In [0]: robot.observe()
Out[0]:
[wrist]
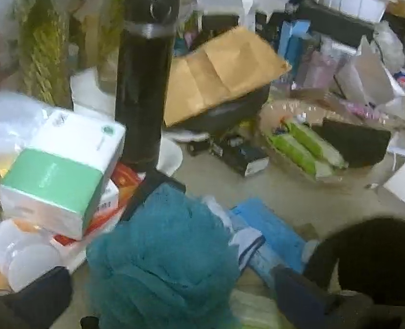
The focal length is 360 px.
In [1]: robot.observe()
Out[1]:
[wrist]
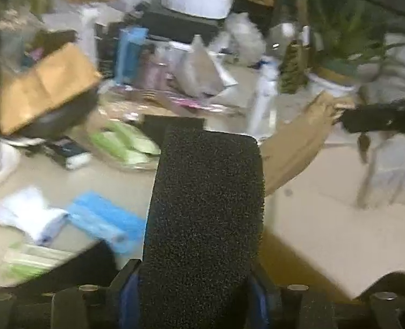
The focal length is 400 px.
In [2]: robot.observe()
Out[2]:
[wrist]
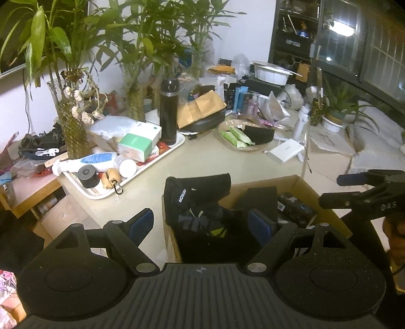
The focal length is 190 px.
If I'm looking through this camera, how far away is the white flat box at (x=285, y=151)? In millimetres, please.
650mm.
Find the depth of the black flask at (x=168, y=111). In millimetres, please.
582mm.
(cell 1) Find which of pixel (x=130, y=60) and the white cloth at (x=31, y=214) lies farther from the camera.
Pixel (x=130, y=60).
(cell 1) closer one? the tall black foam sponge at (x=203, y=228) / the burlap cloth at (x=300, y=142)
The tall black foam sponge.
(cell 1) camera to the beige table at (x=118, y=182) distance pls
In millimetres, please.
637mm.
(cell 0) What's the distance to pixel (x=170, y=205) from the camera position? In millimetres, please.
248mm.
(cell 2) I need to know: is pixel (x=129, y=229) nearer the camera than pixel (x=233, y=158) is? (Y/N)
Y.
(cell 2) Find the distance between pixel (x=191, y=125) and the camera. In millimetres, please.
686mm.
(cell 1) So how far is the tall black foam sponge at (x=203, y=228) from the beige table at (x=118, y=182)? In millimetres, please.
538mm.
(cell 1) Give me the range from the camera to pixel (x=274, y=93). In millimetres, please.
757mm.
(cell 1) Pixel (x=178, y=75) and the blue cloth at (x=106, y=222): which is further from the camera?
Pixel (x=178, y=75).
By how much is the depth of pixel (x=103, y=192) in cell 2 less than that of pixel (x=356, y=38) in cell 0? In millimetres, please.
340mm.
